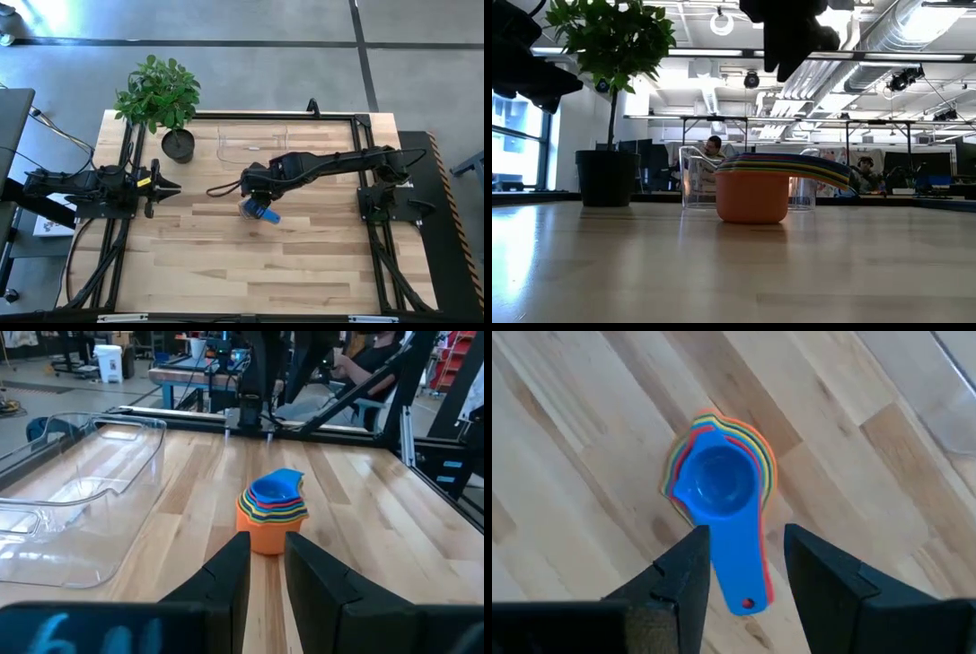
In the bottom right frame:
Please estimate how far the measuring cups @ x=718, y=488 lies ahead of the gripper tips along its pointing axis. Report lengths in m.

Roughly 0.104 metres

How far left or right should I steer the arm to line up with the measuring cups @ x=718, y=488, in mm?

13 millimetres to the left

